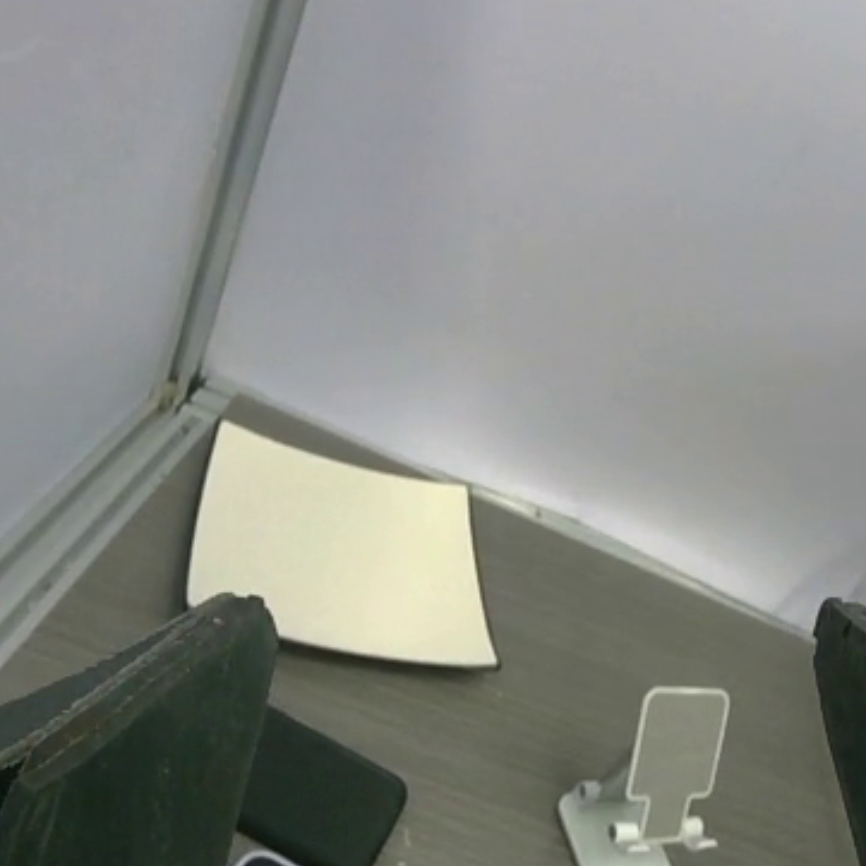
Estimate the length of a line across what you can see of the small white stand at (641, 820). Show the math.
Actual size ≈ 9.0 cm
Opposite edges: (559, 813), (702, 826)
Apparent size = √((702 − 559)² + (826 − 813)²) = 144 px
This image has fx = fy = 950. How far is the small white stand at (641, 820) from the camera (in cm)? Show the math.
Distance = focal length × actual size ÷ apparent size = 950 × 9.0 ÷ 144 = 59.4 cm
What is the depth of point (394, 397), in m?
0.851
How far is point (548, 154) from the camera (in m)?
0.731
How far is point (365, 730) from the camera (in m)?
0.587
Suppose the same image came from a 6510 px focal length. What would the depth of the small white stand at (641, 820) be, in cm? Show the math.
Distance = focal length × actual size ÷ apparent size = 6510 × 9.0 ÷ 144 = 406.9 cm
